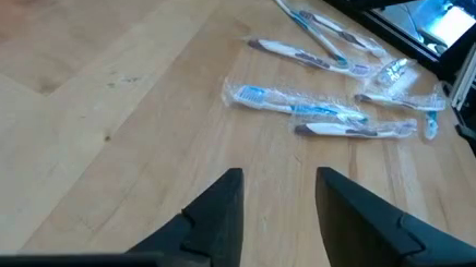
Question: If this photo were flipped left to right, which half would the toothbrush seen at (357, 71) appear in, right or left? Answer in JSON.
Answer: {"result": "left"}

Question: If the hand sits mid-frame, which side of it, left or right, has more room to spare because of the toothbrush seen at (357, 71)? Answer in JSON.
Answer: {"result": "left"}

